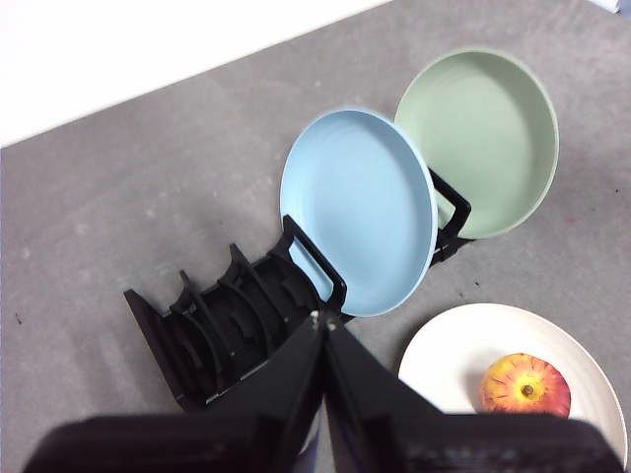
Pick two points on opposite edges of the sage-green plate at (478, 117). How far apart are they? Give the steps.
Real size ≈ 19.9 cm
Edge pixels: (441, 56), (530, 213)
Apparent size = √((530 - 441)² + (213 - 56)²) = 180 px
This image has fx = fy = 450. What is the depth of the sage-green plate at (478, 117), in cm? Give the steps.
Distance from the camera = focal length · real size / apparent size = 450 · 19.9 / 180 = 49.8 cm
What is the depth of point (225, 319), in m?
0.47
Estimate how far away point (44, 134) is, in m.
0.65
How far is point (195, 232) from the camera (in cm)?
55.5
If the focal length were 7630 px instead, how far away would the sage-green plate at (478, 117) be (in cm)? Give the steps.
Distance from the camera = focal length · real size / apparent size = 7630 · 19.9 / 180 = 843.5 cm
